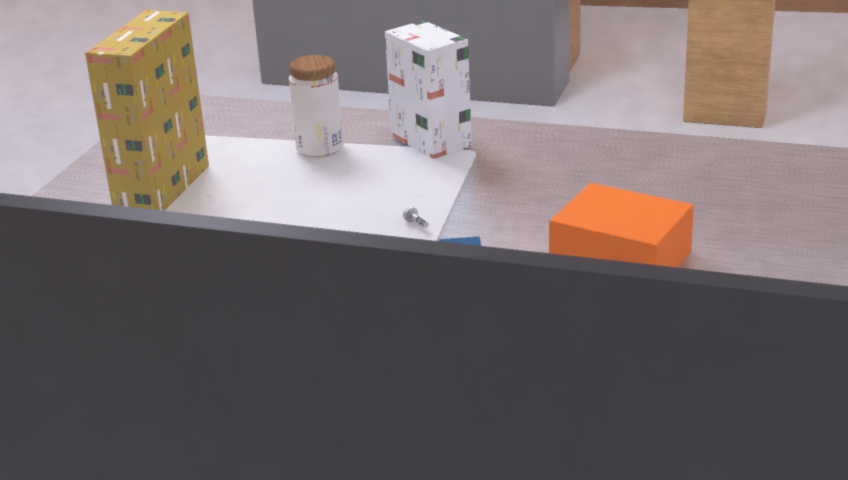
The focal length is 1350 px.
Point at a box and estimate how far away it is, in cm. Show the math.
Position in the image: (429, 88)
Edges: (425, 21), (433, 158)
Size in the image = sqrt((433 - 425)^2 + (158 - 21)^2) = 137 px
True size ≈ 18.5 cm
Distance = focal length * true size / size in the image = 1350 * 18.5 / 137 = 182.3 cm
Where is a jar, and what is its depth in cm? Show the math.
Position in the image: (315, 106)
Edges: (311, 55), (320, 157)
Size in the image = sqrt((320 - 311)^2 + (157 - 55)^2) = 102 px
True size ≈ 13.7 cm
Distance = focal length * true size / size in the image = 1350 * 13.7 / 102 = 181.3 cm
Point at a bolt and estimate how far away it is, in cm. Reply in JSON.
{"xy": [413, 216], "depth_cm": 162.9}
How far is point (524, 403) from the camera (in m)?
1.016
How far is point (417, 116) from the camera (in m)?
1.797
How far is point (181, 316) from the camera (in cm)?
107.9
